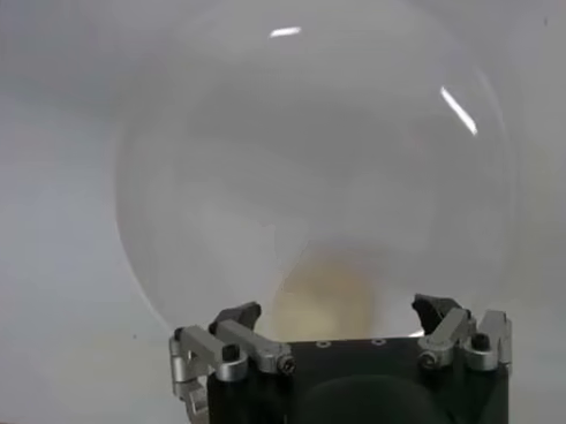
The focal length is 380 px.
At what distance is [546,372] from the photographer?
13.07 inches

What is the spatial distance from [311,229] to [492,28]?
0.797 ft

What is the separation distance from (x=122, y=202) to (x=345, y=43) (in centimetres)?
21.6

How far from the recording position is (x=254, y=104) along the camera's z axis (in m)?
0.31

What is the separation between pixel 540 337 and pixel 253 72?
1.149 ft

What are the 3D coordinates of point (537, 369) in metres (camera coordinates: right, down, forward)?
(0.240, 0.148, 0.331)

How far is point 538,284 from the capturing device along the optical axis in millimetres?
330

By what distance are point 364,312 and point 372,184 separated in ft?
0.35

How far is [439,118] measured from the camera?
312 mm

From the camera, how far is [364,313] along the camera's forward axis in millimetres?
310

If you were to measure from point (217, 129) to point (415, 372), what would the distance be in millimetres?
232

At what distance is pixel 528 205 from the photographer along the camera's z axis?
327 mm

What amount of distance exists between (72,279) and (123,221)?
0.06 metres

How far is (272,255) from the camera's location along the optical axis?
31.0 cm

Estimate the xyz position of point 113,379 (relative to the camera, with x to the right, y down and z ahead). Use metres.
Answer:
(-0.135, 0.134, 0.313)

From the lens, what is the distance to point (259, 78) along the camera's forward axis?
30.5 centimetres

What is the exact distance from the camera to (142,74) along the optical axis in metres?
0.30

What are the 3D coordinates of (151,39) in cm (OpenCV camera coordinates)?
(-10.1, -13.4, 30.6)
